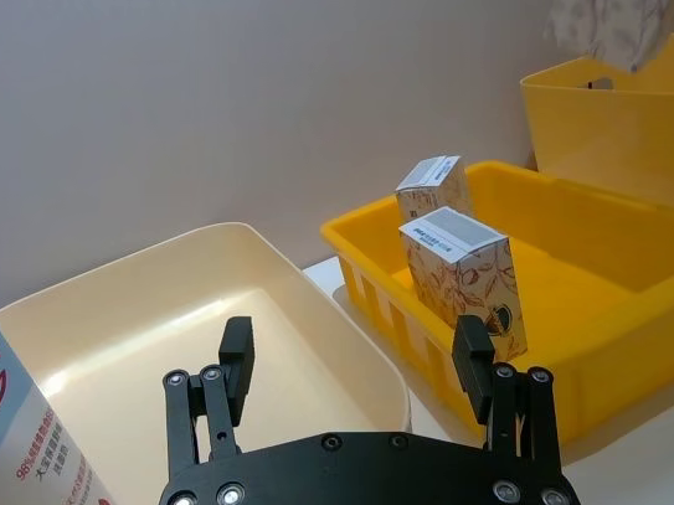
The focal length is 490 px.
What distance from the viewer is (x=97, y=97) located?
397mm

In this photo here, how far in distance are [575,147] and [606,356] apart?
29.7 cm

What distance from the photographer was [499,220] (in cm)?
45.9

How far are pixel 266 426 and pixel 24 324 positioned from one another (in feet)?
0.81

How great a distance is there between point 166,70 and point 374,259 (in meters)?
0.24

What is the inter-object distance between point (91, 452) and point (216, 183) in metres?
0.24

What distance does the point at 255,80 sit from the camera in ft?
1.43

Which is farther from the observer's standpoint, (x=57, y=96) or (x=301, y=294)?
(x=57, y=96)

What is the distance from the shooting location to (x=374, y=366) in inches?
9.84

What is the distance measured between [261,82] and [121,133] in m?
0.13

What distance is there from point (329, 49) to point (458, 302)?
296mm

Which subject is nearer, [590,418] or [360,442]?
[360,442]

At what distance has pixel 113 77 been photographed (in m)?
0.40

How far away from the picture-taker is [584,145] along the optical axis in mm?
454

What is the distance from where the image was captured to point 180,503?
0.12m

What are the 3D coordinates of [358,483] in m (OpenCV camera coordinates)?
(0.005, 0.055, 0.117)

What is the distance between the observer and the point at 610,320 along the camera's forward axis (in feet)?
0.74

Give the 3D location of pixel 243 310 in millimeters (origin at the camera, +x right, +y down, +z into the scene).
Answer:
(-87, 55, 461)

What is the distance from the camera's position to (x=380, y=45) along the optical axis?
1.527 ft

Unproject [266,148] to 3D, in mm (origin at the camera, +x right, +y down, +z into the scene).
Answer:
(-67, -99, 461)

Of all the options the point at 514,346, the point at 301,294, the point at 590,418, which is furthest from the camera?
the point at 301,294

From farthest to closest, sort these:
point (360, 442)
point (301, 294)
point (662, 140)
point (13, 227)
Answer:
1. point (13, 227)
2. point (662, 140)
3. point (301, 294)
4. point (360, 442)
